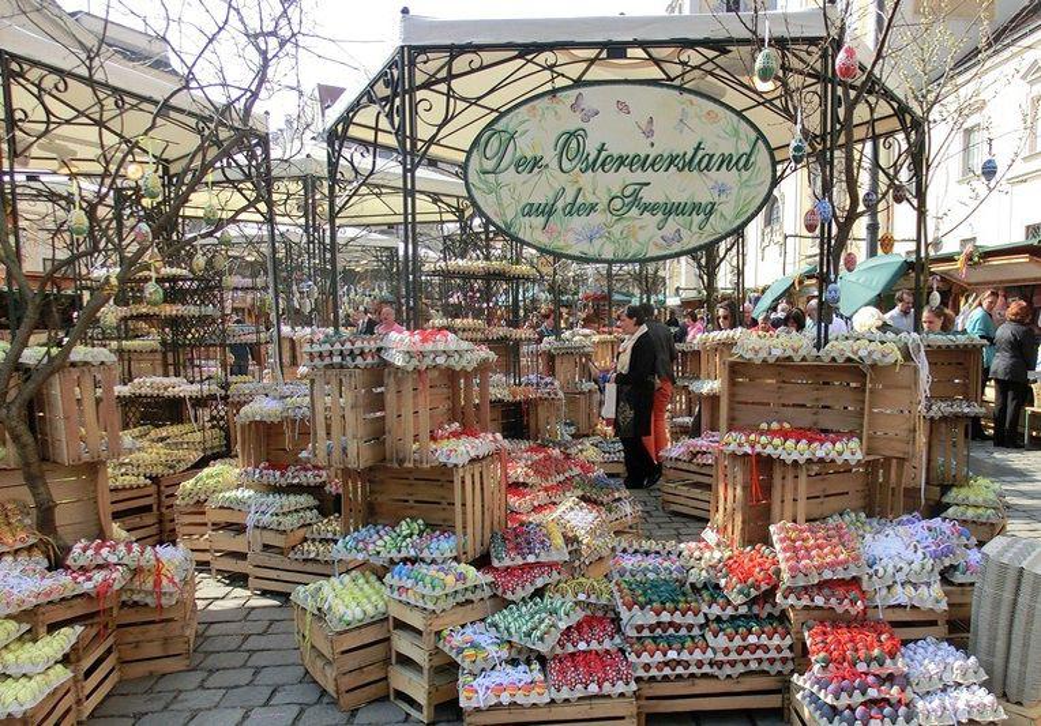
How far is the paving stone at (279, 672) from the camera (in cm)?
417.6
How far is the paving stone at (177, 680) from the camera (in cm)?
416.4
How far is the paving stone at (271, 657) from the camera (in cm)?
441.0
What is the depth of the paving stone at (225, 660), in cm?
438.3
